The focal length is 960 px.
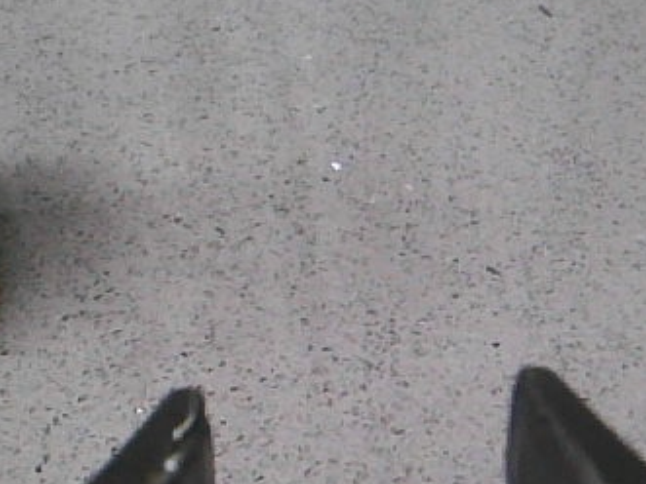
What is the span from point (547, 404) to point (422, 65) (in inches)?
13.80

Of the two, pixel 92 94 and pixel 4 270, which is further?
pixel 92 94

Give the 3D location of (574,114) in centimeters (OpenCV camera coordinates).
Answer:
(11.1, -5.6, 41.7)

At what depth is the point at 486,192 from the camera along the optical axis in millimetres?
385

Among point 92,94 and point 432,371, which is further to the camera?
point 92,94

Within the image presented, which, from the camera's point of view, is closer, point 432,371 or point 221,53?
point 432,371

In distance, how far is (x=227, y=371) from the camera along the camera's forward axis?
32.7cm

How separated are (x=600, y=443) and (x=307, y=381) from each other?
235 mm

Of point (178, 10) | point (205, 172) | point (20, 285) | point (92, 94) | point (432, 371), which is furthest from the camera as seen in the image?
point (178, 10)

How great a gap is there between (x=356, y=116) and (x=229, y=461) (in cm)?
17.0

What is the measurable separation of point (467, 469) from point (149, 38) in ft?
0.832

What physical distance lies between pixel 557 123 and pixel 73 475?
0.794ft

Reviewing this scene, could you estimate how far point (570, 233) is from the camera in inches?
14.57

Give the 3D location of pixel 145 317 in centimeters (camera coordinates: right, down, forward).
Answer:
(-6.2, 2.6, 34.1)

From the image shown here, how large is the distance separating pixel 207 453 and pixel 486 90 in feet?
1.131

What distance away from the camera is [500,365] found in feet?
1.082

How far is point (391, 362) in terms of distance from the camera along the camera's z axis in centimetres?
33.1

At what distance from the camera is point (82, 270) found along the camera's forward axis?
0.355 metres

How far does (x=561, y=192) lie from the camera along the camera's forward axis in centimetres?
38.5

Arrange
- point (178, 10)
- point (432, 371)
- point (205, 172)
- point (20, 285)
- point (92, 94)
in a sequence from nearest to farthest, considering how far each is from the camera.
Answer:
point (432, 371) < point (20, 285) < point (205, 172) < point (92, 94) < point (178, 10)

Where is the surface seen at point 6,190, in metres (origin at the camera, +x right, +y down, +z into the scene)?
(-0.124, -0.021, 0.381)

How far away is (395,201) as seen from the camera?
14.95 inches

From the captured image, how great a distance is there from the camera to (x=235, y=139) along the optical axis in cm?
40.2
